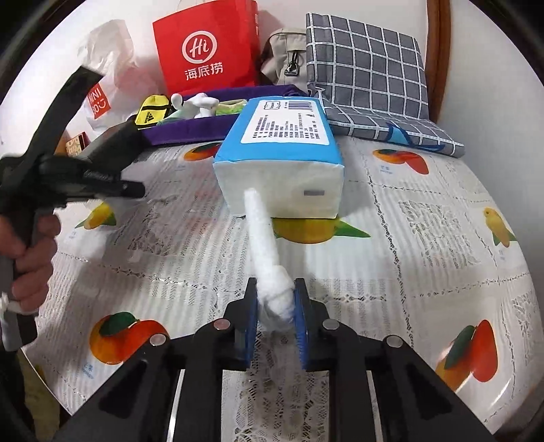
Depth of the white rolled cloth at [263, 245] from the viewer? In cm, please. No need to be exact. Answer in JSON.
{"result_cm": 13}

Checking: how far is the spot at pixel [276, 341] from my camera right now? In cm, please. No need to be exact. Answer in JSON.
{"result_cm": 11}

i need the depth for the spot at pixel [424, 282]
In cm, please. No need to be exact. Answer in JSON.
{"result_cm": 12}

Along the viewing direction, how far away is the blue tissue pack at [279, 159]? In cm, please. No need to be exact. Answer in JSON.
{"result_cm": 13}

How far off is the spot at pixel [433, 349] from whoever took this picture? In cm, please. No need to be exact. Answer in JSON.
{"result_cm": 9}

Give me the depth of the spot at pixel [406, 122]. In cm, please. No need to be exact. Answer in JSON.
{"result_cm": 27}

